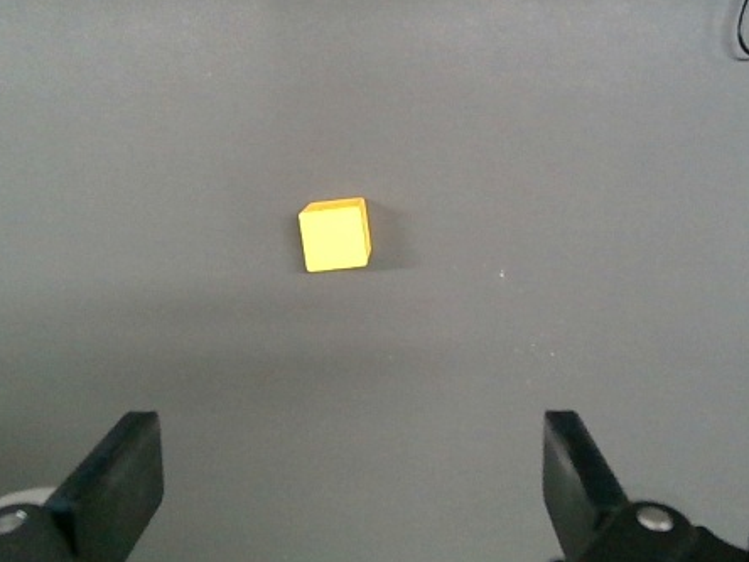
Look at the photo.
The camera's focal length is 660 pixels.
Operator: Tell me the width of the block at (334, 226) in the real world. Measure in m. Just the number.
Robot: 0.053
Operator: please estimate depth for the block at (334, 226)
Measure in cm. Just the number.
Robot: 52.6
